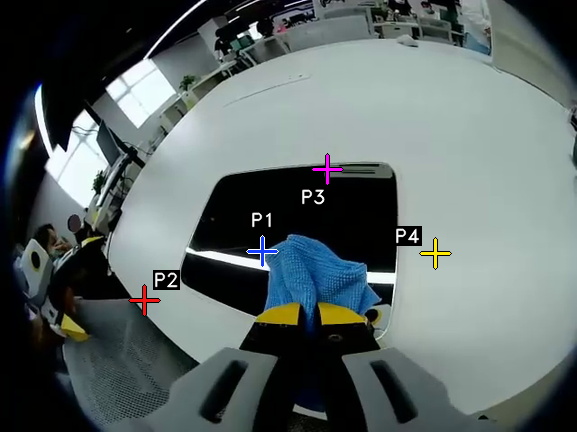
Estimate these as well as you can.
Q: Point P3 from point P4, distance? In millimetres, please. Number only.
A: 130
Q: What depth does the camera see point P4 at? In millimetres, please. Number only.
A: 118
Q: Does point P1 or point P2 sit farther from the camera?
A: point P2
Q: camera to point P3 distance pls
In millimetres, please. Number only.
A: 190
